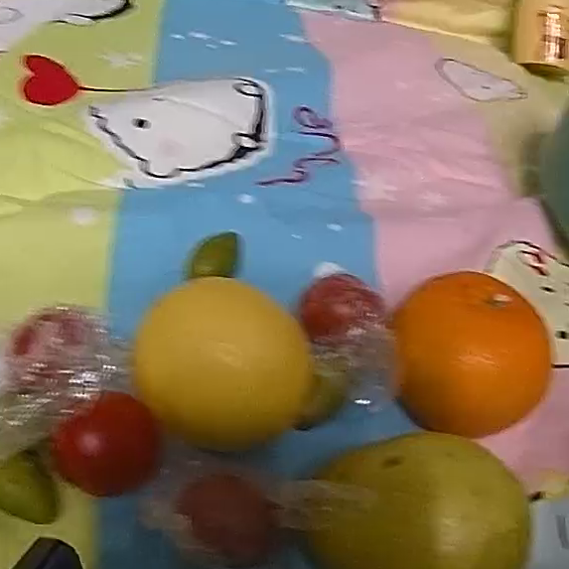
Operator: If you moved each item into the custom-cut foam slot meant for the other, which would drop in easily, the red fruit @ (107, 444) or the lemon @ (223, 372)?
Robot: the red fruit
Operator: Which way, right or left, is the wrong direction to pan the camera to centre the red fruit @ (107, 444)?
Robot: right
Operator: Would pushing the red fruit @ (107, 444) to the right, as seen from the camera, move it toward the lemon?
Robot: yes
Operator: Would a photo of the red fruit @ (107, 444) taken from the same distance as one of the lemon show it larger?
Robot: no
